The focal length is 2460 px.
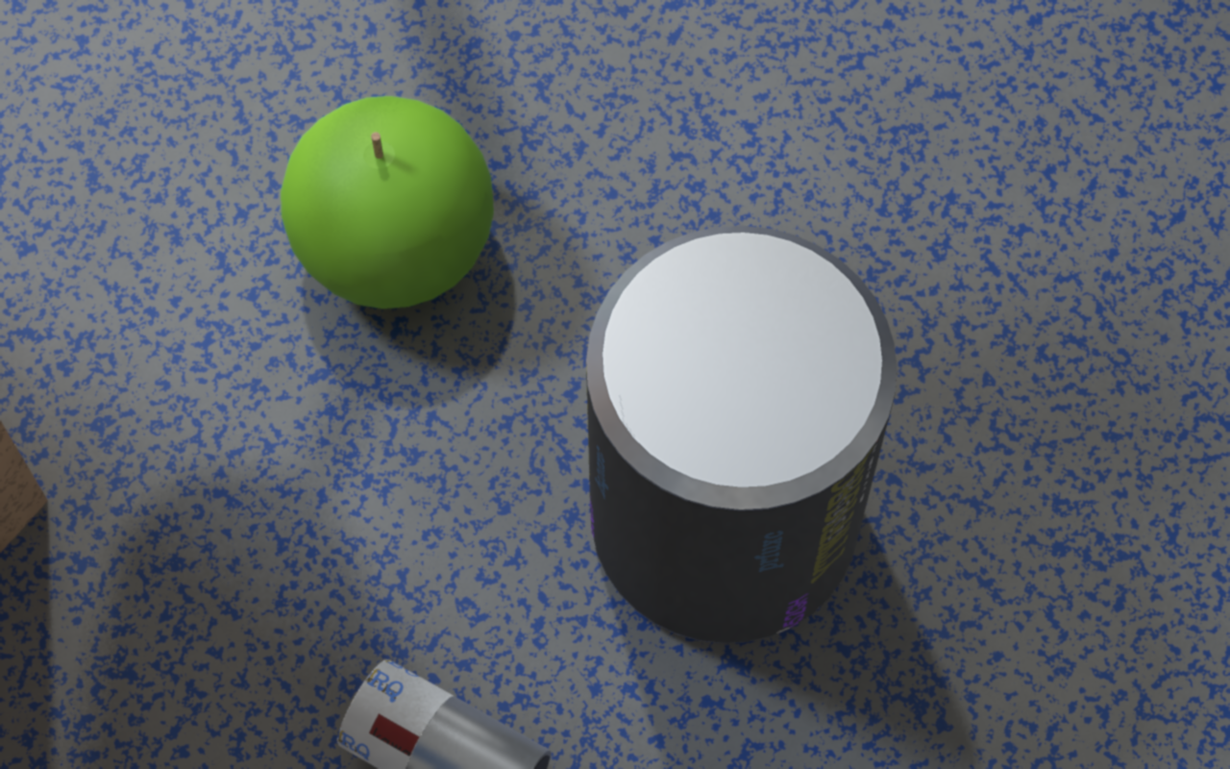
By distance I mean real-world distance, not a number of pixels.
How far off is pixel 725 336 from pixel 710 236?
0.088ft

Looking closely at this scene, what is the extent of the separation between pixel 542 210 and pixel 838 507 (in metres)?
0.17

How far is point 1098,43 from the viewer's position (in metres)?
0.74

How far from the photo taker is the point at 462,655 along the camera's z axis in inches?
26.26

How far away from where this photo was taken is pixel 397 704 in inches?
24.99

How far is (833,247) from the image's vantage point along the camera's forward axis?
2.351 ft

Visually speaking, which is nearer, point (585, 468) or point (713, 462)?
point (713, 462)

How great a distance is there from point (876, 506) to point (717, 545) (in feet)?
0.34

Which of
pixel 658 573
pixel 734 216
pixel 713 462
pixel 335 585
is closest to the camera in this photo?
pixel 713 462

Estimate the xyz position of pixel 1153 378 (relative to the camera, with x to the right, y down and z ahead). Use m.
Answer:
(0.153, -0.002, 0.700)

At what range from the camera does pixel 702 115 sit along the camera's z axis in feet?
2.41

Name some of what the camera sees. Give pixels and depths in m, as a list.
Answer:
- can (734, 430): 0.574 m

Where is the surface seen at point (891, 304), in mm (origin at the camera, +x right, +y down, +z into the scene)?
(80, -23, 709)

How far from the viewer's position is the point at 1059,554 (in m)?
0.68

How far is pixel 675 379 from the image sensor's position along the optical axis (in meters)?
0.58

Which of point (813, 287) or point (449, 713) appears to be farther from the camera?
point (449, 713)

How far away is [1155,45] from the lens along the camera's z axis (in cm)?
74.4

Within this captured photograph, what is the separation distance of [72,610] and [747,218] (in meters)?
0.22
